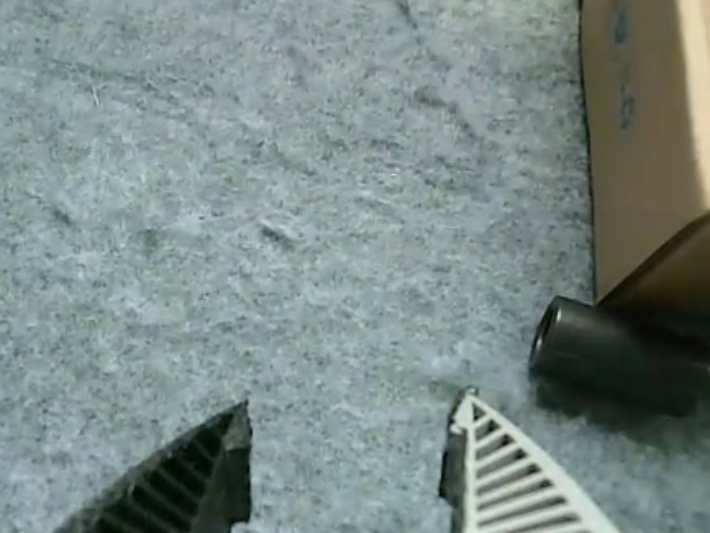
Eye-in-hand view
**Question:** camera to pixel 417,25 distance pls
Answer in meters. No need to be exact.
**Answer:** Approx. 0.22 meters

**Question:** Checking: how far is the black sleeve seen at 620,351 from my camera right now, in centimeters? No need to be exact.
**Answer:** Approx. 17 centimeters

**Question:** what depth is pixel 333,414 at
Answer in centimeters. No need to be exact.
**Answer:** Approx. 17 centimeters

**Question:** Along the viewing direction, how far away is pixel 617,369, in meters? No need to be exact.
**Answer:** Approx. 0.17 meters

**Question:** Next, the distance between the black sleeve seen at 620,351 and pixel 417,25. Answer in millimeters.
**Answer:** Approx. 107 millimeters

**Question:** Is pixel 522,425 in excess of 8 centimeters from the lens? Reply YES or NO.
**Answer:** YES

